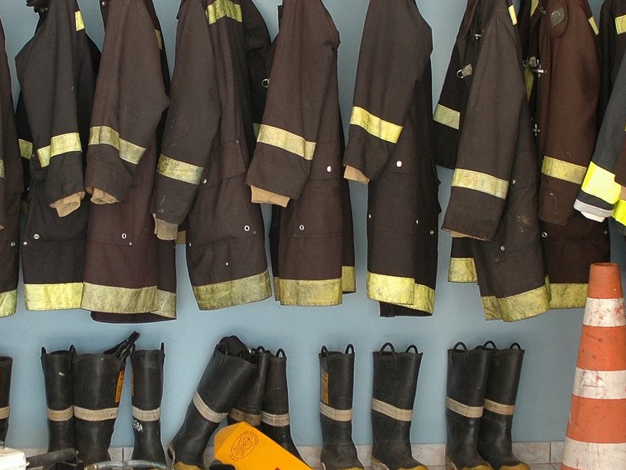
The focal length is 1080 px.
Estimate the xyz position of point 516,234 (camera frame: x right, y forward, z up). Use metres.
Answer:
(0.70, 3.80, 0.00)

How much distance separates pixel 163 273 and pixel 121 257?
0.76 ft

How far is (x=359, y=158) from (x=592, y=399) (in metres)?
1.09

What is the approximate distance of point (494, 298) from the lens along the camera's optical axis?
12.9ft

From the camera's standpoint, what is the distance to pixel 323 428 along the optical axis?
4.22m

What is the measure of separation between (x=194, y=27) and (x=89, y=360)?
4.18 ft

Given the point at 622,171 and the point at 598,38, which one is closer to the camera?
the point at 622,171

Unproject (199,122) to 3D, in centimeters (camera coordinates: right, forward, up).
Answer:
(-39, 364, 38)

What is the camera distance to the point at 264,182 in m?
3.59

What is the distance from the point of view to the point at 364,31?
3750 mm

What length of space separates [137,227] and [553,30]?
5.29 ft

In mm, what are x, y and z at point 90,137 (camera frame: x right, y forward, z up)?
(-745, 3563, 326)

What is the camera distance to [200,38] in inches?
145

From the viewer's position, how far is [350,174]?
145 inches

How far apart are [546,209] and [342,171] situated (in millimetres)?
716

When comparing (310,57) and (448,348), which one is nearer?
(310,57)

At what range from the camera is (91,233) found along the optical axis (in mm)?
3710

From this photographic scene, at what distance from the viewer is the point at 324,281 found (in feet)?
12.5

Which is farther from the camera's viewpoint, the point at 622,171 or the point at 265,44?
the point at 265,44

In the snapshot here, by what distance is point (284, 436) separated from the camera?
4.14 meters

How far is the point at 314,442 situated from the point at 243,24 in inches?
66.0
